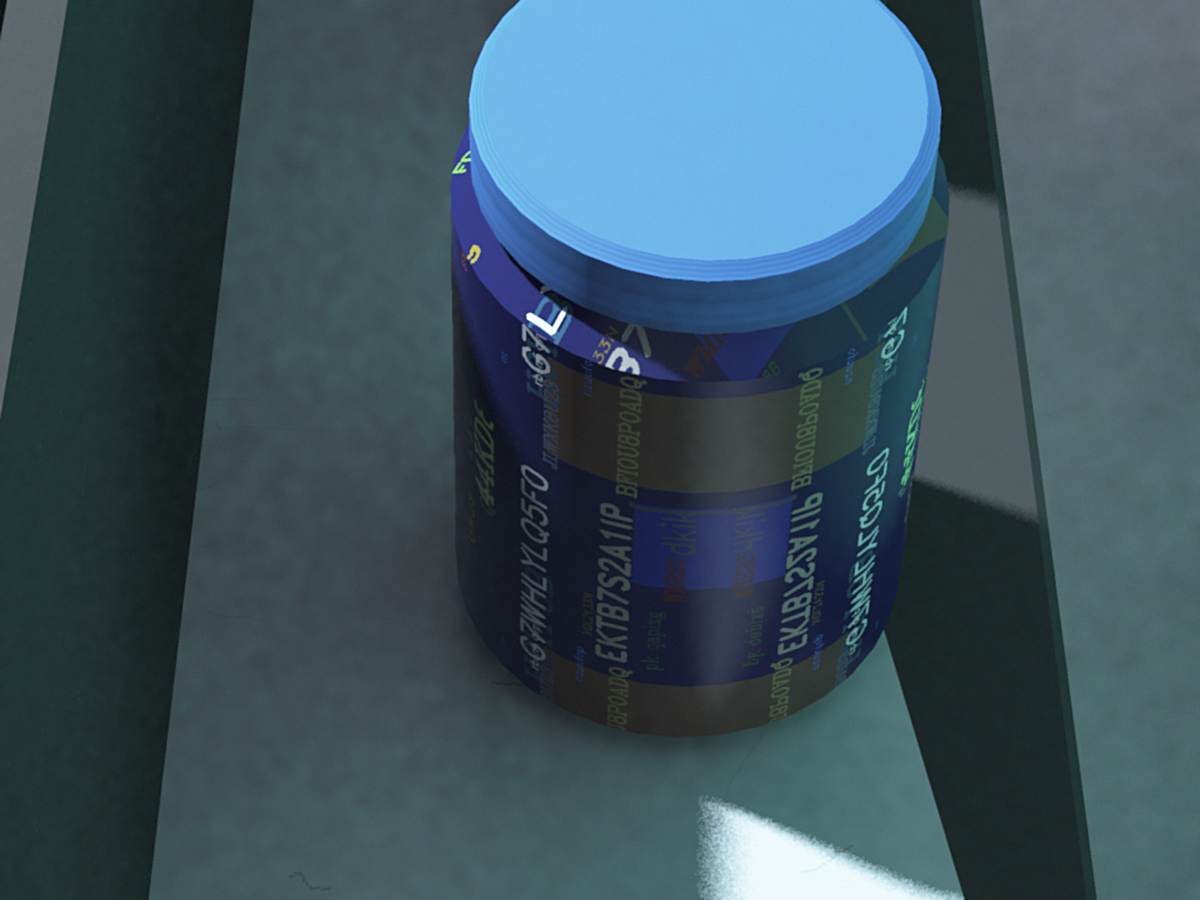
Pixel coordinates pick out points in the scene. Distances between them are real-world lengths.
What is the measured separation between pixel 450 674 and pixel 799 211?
0.405 ft

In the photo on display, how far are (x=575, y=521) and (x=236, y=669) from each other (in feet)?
0.256

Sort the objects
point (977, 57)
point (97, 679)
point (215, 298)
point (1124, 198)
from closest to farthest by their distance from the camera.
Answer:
point (97, 679) → point (215, 298) → point (977, 57) → point (1124, 198)

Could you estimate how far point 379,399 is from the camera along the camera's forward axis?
0.639 meters

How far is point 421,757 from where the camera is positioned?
59.3 centimetres

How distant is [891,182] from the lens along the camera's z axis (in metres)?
0.519

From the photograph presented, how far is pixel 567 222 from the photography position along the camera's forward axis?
0.513 metres

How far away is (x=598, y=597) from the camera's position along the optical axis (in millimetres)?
565

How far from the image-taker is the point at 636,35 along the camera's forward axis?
1.758 feet

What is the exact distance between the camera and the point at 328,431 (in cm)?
63.5

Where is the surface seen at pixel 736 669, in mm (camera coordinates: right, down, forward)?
(21, 34, 577)

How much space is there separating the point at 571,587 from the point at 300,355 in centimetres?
9.9

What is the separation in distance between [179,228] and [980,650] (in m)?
0.146

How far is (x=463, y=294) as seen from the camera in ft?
1.783

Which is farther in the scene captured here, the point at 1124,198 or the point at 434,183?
the point at 1124,198

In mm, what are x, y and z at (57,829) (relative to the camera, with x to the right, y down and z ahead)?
(-69, 48, 473)

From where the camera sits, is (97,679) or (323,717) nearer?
(97,679)
